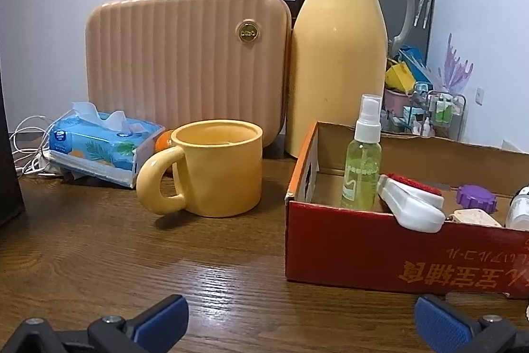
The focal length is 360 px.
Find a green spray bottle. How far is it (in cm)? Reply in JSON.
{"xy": [363, 153], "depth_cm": 30.6}
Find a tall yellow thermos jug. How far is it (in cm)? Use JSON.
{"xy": [340, 49], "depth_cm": 42.6}
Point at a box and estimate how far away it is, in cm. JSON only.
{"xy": [334, 245], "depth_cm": 24.9}
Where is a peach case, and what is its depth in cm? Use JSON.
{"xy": [170, 58], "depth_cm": 42.8}
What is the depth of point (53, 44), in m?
2.308
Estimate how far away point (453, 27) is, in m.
2.042
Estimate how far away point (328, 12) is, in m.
0.411
